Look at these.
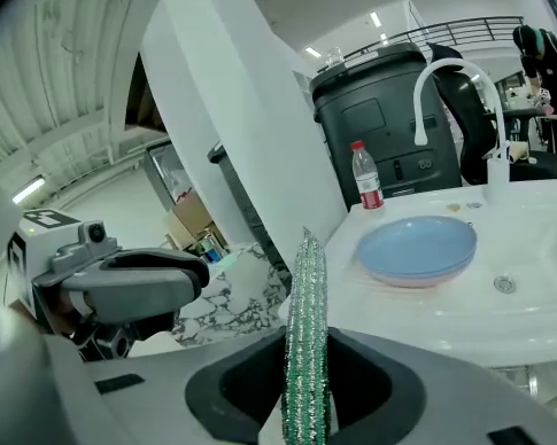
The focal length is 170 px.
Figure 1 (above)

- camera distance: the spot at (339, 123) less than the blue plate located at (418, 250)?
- No.
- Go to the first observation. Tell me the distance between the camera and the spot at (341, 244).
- 42.4 centimeters.
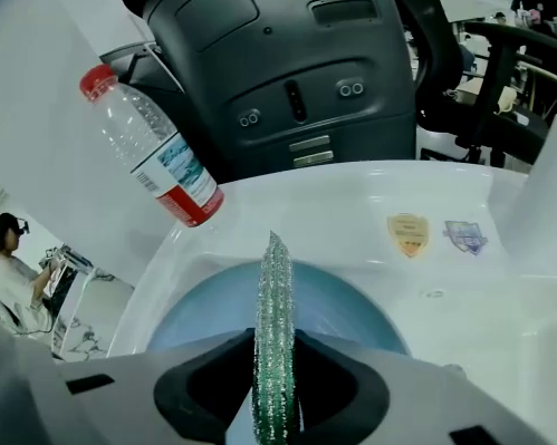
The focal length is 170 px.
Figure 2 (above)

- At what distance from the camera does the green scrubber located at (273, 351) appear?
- 7.5 centimeters.
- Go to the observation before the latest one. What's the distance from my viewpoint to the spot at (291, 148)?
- 45.8 centimeters.
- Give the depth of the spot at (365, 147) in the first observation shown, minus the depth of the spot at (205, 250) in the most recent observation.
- 44.9 centimeters.
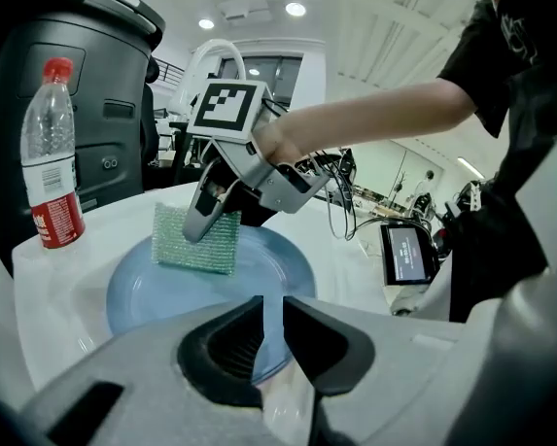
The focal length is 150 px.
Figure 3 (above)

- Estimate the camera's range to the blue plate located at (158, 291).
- 13.9 centimeters.
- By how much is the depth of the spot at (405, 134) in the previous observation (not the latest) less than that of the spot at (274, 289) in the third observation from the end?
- 38.5 centimeters.
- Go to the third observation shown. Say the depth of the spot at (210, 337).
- 4.9 centimeters.
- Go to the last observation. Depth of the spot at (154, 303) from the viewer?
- 12.4 centimeters.
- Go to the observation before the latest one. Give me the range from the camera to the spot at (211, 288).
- 16.9 centimeters.
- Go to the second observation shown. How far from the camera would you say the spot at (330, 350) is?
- 6.6 centimeters.
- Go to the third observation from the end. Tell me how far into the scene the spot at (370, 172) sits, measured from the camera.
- 42.5 centimeters.
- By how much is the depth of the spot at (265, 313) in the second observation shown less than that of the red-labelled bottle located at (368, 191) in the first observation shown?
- 35.1 centimeters.
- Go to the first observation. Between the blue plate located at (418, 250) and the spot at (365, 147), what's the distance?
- 53.2 centimeters.
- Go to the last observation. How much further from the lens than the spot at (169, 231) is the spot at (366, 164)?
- 404.6 centimeters.
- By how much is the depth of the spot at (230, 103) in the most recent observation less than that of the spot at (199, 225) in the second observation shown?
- 7.7 centimeters.
